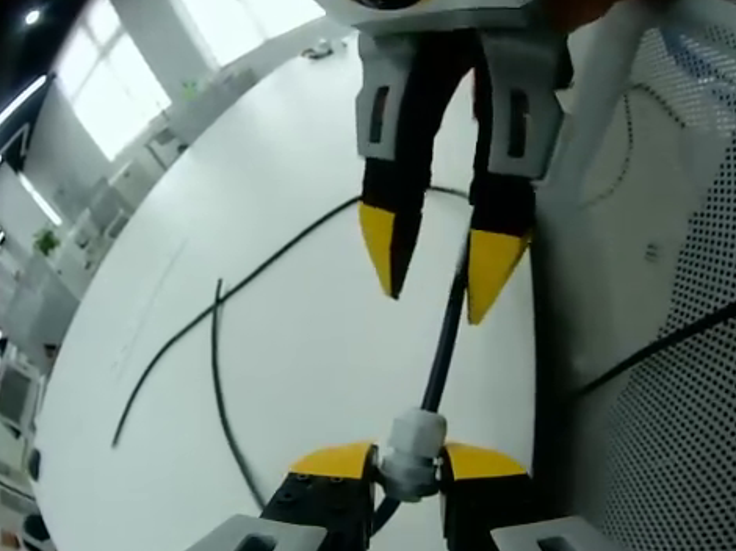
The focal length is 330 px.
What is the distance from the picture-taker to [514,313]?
232 millimetres

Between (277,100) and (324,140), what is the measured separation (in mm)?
549

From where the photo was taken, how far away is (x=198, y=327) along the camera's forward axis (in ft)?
1.25

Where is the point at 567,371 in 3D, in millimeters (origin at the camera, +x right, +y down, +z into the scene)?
(137, 66, 192)

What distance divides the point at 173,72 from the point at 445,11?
3175mm

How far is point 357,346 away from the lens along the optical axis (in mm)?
271

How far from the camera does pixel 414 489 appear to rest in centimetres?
9.5

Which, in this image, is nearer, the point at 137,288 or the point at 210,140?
the point at 137,288

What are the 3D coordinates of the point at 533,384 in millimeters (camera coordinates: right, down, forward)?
(110, 73, 195)

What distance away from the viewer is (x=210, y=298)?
0.41 m

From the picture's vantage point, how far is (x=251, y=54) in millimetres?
2034

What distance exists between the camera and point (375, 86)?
0.13 meters

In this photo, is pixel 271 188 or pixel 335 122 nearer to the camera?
pixel 271 188

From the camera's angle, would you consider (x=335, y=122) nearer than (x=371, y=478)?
No

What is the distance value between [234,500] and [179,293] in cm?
33.1

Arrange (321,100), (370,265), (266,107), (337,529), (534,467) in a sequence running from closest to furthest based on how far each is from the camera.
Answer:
(337,529)
(534,467)
(370,265)
(321,100)
(266,107)

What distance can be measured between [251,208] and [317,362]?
1.064 feet

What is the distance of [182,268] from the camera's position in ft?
1.63

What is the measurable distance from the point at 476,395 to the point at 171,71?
3.23 metres

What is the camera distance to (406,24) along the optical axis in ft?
0.33

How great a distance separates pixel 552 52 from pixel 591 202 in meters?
0.18

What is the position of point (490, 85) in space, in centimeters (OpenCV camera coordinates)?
(4.6, -7.6, 10.8)

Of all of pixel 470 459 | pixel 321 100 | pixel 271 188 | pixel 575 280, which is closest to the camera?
pixel 470 459
